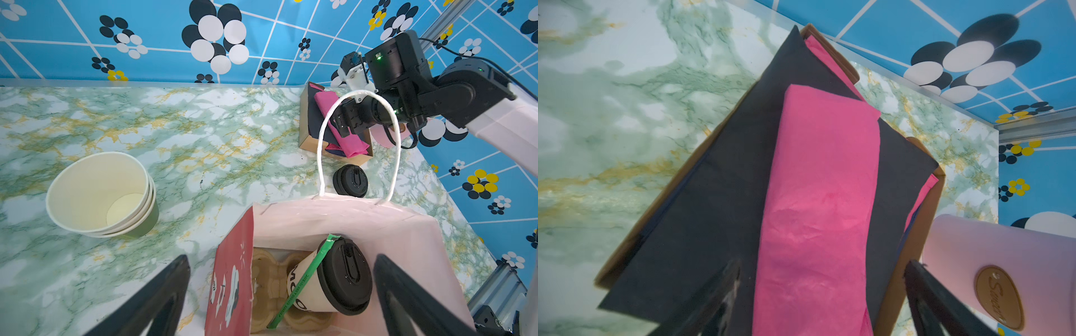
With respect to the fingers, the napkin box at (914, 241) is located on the right.
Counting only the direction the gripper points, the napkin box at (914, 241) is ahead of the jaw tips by 3 inches.
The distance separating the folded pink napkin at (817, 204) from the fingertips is 2 inches.
